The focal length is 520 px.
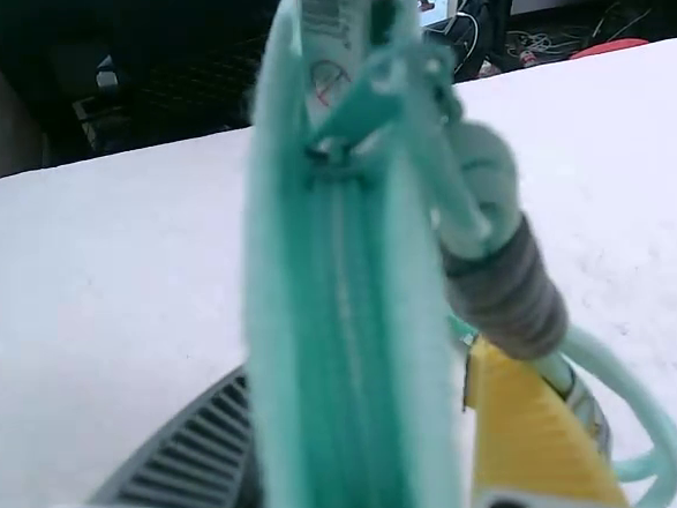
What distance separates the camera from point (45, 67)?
1.280m

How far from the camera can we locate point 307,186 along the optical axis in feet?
0.272

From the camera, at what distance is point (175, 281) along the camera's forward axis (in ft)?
1.134

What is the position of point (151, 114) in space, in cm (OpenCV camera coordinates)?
(-26.4, -19.6, 73.4)

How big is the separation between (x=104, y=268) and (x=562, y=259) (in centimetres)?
30.8

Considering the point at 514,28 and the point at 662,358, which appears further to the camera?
the point at 514,28

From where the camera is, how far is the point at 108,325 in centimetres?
32.1

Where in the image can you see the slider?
(352, 128)

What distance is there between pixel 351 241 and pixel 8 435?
274mm

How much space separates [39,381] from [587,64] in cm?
56.2

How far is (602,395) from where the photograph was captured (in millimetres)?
272

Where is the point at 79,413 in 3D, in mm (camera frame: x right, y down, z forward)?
(-138, 85, 278)

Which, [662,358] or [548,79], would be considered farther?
[548,79]

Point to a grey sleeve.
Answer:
(508, 301)

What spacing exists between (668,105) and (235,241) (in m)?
0.408

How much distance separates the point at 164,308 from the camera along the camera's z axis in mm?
329

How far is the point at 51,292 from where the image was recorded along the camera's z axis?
0.343 metres

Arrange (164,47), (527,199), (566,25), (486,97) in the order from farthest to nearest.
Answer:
(566,25)
(164,47)
(486,97)
(527,199)

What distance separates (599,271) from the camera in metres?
0.333
